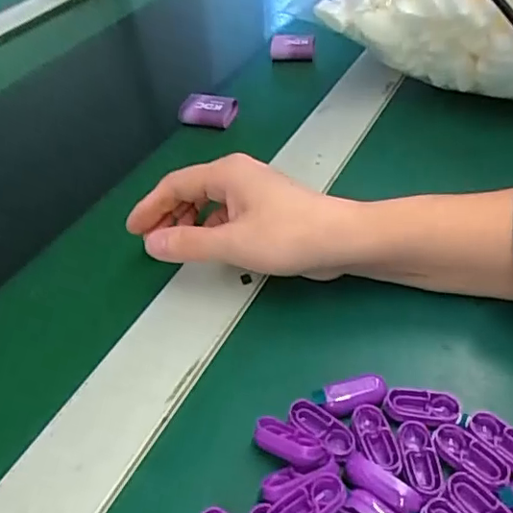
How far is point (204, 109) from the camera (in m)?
0.468
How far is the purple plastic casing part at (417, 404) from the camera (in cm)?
26.0
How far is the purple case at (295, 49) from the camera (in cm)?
56.1
